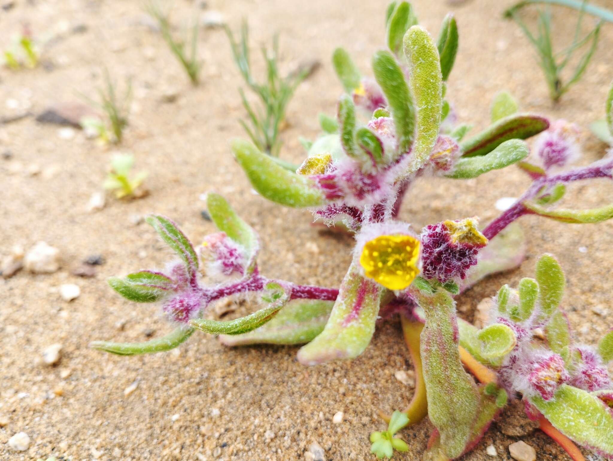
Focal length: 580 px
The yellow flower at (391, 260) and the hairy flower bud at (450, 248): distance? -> 0.4 inches
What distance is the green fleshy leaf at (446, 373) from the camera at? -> 2.9 inches
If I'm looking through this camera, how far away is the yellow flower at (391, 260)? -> 2.6 inches
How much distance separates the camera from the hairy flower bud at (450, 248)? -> 2.8 inches
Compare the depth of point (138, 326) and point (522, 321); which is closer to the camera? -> Point (522, 321)
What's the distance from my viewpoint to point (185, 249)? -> 3.2 inches
